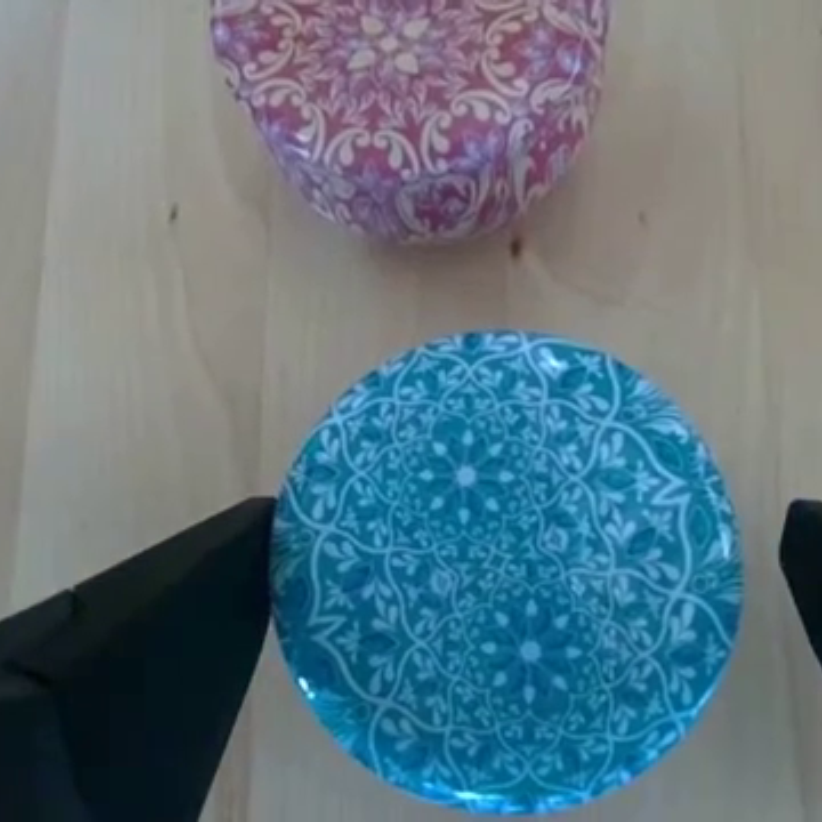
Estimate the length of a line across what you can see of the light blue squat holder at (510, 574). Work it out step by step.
True span ~ 6.0 cm
Opposite edges: (272, 573), (740, 573)
Span in the image = 740 - 272 = 468 px
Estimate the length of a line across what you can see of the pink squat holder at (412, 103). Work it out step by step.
True span ~ 5.2 cm
Opposite edges: (254, 122), (590, 122)
Span in the image = 590 - 254 = 336 px
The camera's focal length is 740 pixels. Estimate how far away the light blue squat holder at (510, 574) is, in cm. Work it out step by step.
Distance from the camera = focal length * true span / span in the image = 740 * 6.0 / 468 = 9.5 cm
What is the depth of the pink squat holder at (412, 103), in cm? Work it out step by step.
Distance from the camera = focal length * true span / span in the image = 740 * 5.2 / 336 = 11.5 cm
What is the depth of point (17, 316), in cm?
14.9
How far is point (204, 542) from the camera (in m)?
0.087
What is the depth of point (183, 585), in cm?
7.7
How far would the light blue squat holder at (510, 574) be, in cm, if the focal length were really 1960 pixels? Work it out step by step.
Distance from the camera = focal length * true span / span in the image = 1960 * 6.0 / 468 = 25.1 cm
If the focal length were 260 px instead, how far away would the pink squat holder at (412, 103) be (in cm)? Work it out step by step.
Distance from the camera = focal length * true span / span in the image = 260 * 5.2 / 336 = 4.0 cm
